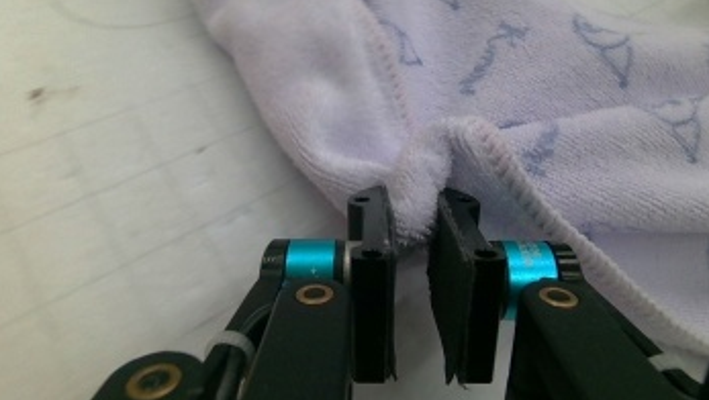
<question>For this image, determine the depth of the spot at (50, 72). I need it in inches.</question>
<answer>5.5 in</answer>
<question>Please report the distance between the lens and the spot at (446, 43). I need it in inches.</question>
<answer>6.0 in</answer>
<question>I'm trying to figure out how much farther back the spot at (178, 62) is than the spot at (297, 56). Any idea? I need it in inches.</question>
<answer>1.1 in</answer>
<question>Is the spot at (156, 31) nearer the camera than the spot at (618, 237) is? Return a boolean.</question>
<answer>False</answer>
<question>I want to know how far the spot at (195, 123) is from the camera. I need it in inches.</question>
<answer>5.4 in</answer>
